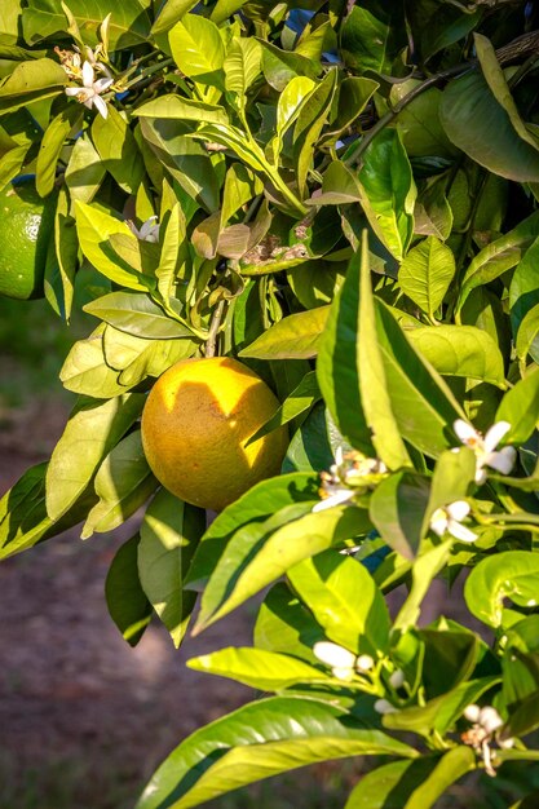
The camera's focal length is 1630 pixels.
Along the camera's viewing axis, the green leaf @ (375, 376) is 26.1 in out.
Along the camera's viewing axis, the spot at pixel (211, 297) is 33.8 in out.
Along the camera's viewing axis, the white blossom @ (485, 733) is 27.0 in out.
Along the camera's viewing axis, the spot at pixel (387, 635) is 27.7 in out.
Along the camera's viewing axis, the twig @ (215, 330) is 34.0 in out.
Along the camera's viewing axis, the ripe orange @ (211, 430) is 32.7 in out.
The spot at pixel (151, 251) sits 33.7 in from the camera.
